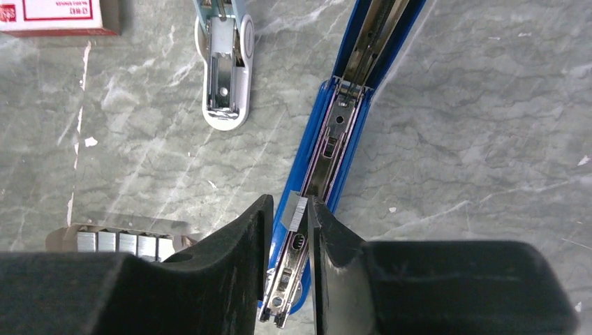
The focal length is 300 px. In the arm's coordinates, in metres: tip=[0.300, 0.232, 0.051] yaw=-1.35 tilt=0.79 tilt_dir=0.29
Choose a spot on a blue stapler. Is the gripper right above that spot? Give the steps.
Blue stapler: at (383, 17)
Spot straight below the gripper: (293, 197)
Gap right in the picture ≈ 0.039 m
Gap up in the picture ≈ 0.077 m
Picture right, in the arm's axes = (cos(yaw), sin(yaw)) = (cos(-1.35), sin(-1.35)) = (0.219, -0.976)
Picture up, in the arm's axes = (-sin(yaw), cos(yaw)) = (0.976, 0.219)
Move = gap right · picture right + gap up · picture up = 0.039 · (0.219, -0.976) + 0.077 · (0.976, 0.219) = (0.084, -0.021) m
Goal = tip + move = (0.300, 0.232) + (0.084, -0.021) = (0.384, 0.211) m
Length of the move = √(0.084² + (-0.021)²) = 0.087 m
Lined up (within 0.02 m)? 0.087 ≥ 0.02, so no
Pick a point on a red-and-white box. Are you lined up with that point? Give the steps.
Red-and-white box: at (31, 17)
Spot straight below the gripper: (293, 197)
Gap right in the picture ≈ -0.155 m
Gap up in the picture ≈ 0.103 m
Picture right, in the arm's axes = (cos(yaw), sin(yaw)) = (cos(-1.35), sin(-1.35)) = (0.219, -0.976)
Picture up, in the arm's axes = (-sin(yaw), cos(yaw)) = (0.976, 0.219)
Move = gap right · picture right + gap up · picture up = -0.155 · (0.219, -0.976) + 0.103 · (0.976, 0.219) = (0.067, 0.174) m
Goal = tip + move = (0.300, 0.232) + (0.067, 0.174) = (0.367, 0.406) m
Length of the move = √(0.067² + 0.174²) = 0.186 m
Lined up (within 0.02 m)? 0.186 ≥ 0.02, so no
